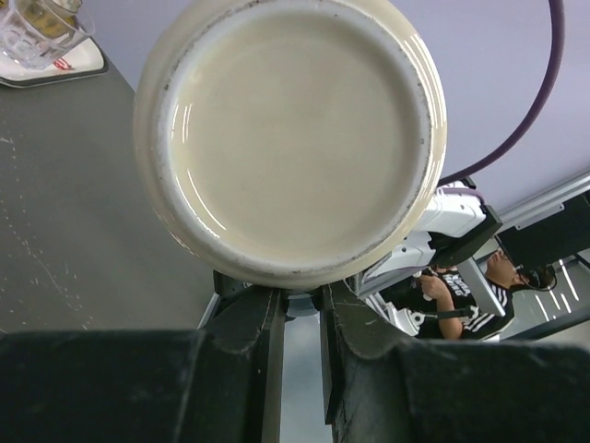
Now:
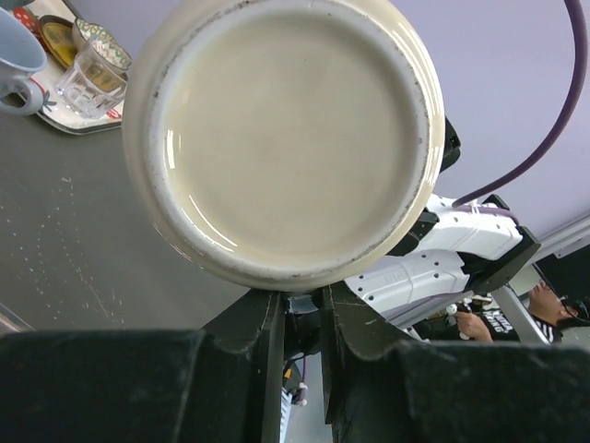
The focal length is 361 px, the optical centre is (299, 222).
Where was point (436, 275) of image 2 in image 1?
[404, 249]
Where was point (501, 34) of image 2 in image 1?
[484, 0]
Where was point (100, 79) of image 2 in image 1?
[44, 22]
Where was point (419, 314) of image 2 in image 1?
[386, 281]
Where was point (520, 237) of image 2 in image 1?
[483, 216]
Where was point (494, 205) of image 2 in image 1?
[461, 184]
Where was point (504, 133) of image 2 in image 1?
[478, 105]
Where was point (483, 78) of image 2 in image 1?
[462, 47]
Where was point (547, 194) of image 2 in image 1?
[513, 168]
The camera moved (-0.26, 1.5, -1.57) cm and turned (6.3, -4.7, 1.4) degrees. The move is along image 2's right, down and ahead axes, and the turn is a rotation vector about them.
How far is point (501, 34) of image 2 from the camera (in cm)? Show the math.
In image 1: (484, 0)
Lens distortion: small
With the camera's turn undone = (484, 0) rotated by (-6.3, 4.7, -1.4) degrees = (505, 38)
Parallax in x = 505 − 501 = 4 px, too small to triangulate
Estimated depth ≈ 65.7 cm
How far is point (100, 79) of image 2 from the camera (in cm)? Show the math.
In image 1: (44, 22)
Lens distortion: small
With the camera's turn undone = (44, 22) rotated by (-6.3, 4.7, -1.4) degrees = (93, 85)
Parallax in x = 93 − 100 = -7 px, too small to triangulate
Estimated depth ≈ 50.8 cm
